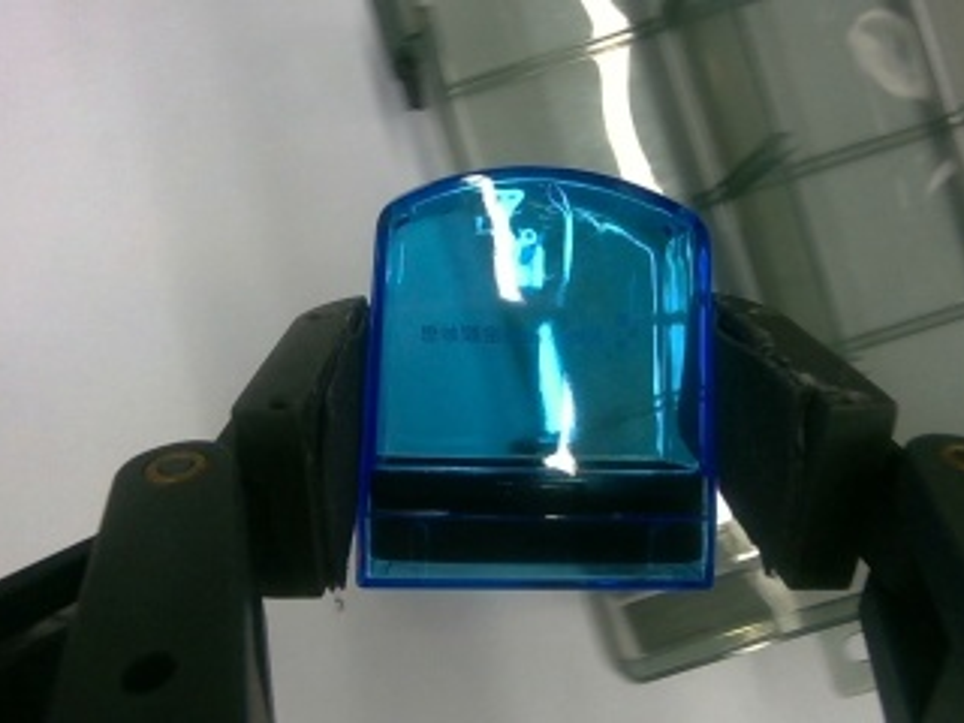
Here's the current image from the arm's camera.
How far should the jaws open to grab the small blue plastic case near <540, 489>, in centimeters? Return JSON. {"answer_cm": 4.5}
